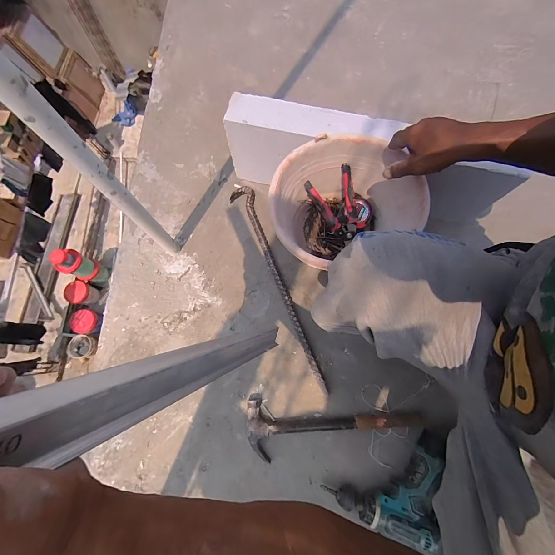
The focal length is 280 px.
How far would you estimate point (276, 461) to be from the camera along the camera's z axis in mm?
558

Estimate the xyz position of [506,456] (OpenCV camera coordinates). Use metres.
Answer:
(0.243, 0.190, 0.292)

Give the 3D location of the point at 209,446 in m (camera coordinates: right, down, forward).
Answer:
(-0.139, 0.347, 0.565)

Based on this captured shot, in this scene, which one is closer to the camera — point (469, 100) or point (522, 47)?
point (469, 100)

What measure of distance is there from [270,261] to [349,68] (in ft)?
2.27

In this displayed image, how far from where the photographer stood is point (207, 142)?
781 millimetres

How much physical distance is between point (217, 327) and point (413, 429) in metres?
0.47

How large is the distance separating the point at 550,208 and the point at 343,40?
782 millimetres

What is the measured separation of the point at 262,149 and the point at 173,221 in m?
0.29

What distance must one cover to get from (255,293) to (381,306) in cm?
41.7

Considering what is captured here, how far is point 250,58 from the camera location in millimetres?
846

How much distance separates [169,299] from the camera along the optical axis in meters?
0.66

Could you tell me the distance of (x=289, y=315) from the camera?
0.63 metres

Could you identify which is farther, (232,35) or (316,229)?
(232,35)

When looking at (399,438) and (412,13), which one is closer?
(399,438)

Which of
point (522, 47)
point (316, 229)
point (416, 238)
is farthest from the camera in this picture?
point (522, 47)

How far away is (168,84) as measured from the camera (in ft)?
2.80

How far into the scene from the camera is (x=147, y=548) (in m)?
0.12

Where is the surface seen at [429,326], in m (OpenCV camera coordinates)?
(0.160, 0.052, 0.290)

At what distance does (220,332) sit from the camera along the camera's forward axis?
0.63 m

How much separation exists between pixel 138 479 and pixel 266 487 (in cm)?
25.6

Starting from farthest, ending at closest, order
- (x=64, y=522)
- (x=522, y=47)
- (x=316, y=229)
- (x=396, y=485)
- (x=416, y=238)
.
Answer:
(x=522, y=47), (x=316, y=229), (x=396, y=485), (x=416, y=238), (x=64, y=522)

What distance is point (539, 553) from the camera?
0.25 meters
